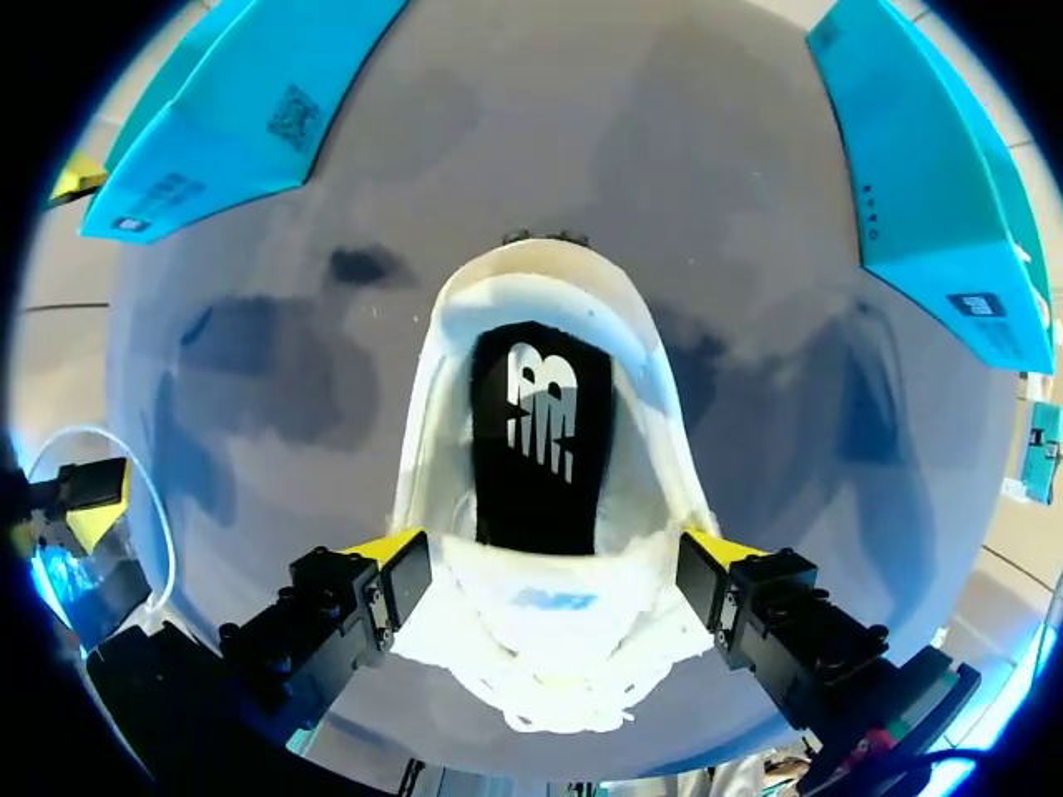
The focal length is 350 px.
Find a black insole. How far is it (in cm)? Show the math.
Position in the image: (540, 391)
Endpoints: (474, 438), (610, 438)
Span in pixels = 610 - 474 = 136 px
Physical span: about 5.8 cm
Depth = focal length * physical span / span in pixels = 350 * 5.8 / 136 = 14.9 cm
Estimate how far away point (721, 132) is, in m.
0.157
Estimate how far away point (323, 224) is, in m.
0.170
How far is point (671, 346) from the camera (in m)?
0.181
